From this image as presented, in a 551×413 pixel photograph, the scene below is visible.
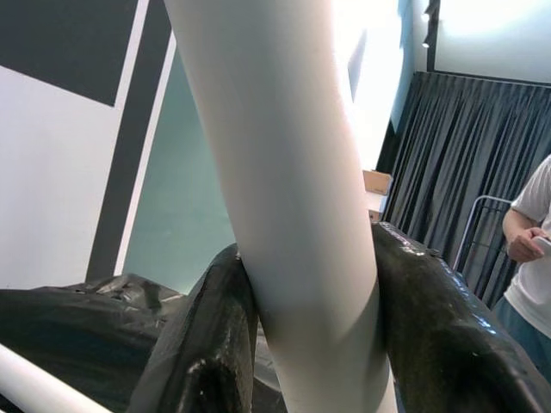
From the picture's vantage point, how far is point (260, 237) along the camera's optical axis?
0.07 meters

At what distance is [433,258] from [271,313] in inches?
1.39

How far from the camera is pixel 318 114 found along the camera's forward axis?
64 mm

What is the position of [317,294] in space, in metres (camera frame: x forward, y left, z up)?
(0.071, -0.008, -0.018)

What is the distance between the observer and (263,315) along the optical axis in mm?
78

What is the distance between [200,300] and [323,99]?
4.4 centimetres

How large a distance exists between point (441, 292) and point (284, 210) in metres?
0.03

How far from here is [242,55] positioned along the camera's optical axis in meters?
0.06

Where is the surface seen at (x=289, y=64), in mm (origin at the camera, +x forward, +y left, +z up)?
(62, -2, 25)

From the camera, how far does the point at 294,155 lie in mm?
64

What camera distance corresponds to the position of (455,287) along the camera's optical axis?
62 millimetres

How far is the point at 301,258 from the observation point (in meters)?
0.07

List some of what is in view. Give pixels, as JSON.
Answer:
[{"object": "person", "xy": [530, 250]}]

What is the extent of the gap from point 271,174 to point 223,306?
2.6 cm

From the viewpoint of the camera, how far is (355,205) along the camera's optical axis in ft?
0.23
